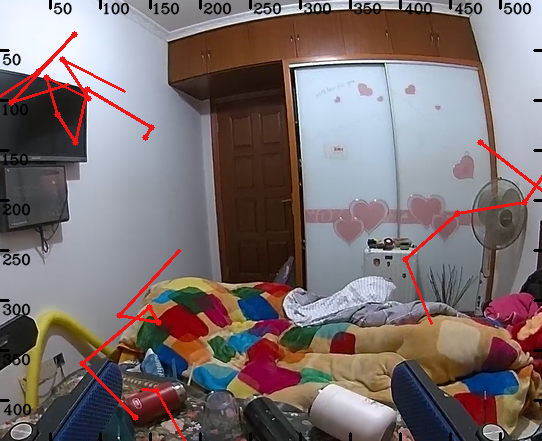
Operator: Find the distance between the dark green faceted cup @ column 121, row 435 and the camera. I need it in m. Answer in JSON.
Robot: {"estimate_m": 0.41}
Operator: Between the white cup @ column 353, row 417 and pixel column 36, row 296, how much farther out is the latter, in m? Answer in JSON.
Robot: {"estimate_m": 0.82}
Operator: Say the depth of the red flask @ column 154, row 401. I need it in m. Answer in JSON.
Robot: {"estimate_m": 0.52}
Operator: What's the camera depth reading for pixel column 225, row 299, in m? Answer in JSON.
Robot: {"estimate_m": 1.25}
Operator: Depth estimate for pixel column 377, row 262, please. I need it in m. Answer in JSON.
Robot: {"estimate_m": 1.99}
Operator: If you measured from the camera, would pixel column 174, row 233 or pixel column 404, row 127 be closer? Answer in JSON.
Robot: {"estimate": "pixel column 404, row 127"}
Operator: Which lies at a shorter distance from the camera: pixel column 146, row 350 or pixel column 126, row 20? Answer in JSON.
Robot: {"estimate": "pixel column 146, row 350"}
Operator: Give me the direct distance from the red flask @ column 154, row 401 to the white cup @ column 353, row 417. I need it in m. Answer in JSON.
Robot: {"estimate_m": 0.38}
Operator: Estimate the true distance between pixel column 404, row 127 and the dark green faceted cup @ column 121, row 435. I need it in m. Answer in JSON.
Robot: {"estimate_m": 2.41}
